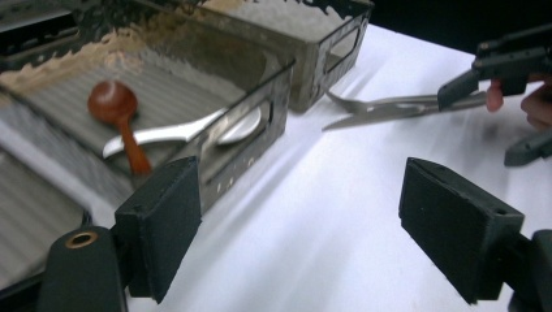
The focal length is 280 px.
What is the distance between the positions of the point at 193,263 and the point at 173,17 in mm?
226

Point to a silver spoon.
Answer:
(188,133)

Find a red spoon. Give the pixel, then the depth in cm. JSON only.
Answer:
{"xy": [117, 111], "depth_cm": 25.5}

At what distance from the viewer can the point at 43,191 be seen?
0.207m

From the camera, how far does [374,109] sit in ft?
1.013

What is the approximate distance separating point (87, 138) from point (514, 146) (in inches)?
13.50

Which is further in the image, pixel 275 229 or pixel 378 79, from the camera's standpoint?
pixel 378 79

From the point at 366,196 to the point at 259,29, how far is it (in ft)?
0.576

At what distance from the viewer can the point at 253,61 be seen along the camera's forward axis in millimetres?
255

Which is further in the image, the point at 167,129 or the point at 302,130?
the point at 302,130

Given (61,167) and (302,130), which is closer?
(61,167)

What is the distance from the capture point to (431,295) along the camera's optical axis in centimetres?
18.3

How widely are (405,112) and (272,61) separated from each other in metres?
0.164

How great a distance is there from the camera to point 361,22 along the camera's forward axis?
314 millimetres

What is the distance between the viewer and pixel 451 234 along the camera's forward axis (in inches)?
2.92

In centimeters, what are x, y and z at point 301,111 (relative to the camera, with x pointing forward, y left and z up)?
(29.4, -2.6, 4.6)

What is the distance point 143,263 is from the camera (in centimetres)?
6.7

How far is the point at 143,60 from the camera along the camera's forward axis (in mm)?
344

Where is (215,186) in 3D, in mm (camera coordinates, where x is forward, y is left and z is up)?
(200, 43, -22)
